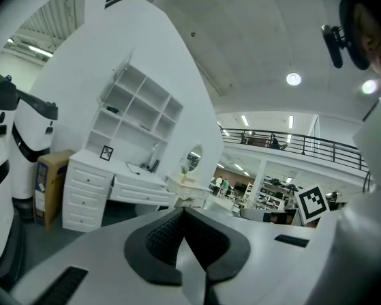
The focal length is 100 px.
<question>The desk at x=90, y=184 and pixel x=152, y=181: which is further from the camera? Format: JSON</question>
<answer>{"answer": "pixel x=152, y=181"}</answer>
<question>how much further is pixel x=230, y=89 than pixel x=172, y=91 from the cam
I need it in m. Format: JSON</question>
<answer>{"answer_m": 3.24}</answer>
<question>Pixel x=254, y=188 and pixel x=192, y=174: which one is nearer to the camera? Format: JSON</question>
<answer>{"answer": "pixel x=192, y=174"}</answer>
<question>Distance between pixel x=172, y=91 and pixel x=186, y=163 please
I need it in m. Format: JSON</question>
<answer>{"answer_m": 1.34}</answer>
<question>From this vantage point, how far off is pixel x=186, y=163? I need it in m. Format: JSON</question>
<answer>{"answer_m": 2.04}</answer>
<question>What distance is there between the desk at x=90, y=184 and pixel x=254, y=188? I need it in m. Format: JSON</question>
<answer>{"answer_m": 4.28}</answer>
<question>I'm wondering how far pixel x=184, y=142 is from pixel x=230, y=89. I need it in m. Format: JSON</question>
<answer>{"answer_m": 4.77}</answer>
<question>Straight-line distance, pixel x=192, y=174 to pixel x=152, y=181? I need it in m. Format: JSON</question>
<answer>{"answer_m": 1.27}</answer>
